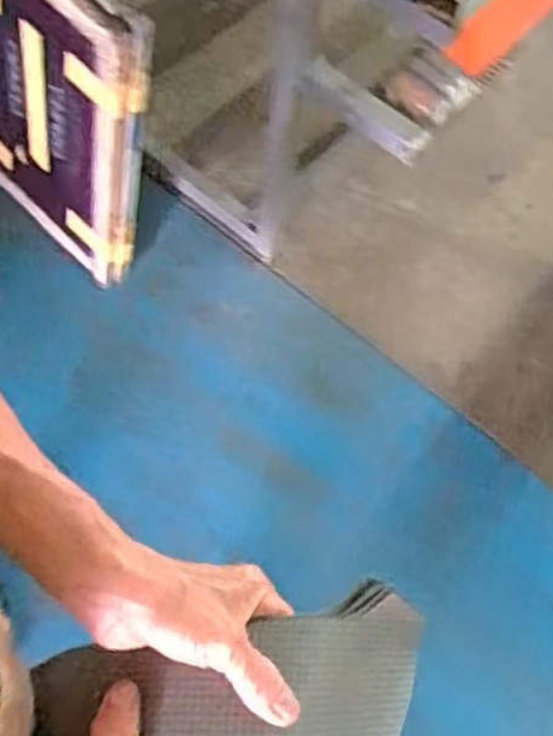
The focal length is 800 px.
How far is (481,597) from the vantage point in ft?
4.536

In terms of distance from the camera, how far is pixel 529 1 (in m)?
1.558

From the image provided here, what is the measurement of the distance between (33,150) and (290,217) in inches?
19.78

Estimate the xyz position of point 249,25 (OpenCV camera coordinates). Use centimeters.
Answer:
(-6.0, -77.6, 185.6)

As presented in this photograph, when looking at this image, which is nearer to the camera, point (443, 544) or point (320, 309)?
point (443, 544)

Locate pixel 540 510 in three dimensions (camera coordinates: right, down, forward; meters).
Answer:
(0.484, 0.261, 1.440)

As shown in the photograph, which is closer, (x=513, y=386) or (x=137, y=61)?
(x=137, y=61)

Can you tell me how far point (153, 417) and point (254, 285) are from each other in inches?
13.01

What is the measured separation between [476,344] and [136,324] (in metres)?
0.681

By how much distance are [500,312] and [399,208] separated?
31.0 centimetres

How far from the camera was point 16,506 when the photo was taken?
45.1 centimetres

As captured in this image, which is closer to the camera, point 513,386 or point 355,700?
point 355,700

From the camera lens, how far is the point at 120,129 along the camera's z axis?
4.309 feet

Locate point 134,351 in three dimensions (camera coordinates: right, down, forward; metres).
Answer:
(-0.282, -0.031, 1.603)

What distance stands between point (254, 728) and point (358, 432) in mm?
1105

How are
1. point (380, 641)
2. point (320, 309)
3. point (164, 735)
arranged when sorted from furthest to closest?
point (320, 309)
point (380, 641)
point (164, 735)

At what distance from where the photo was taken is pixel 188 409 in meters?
1.547

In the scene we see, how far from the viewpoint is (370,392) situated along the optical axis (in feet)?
5.088

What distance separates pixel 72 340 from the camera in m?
1.635

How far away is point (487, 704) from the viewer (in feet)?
4.236

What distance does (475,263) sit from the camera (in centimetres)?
166.7

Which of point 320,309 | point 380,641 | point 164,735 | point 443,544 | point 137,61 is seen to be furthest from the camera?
point 320,309

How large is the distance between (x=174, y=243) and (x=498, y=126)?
0.769m
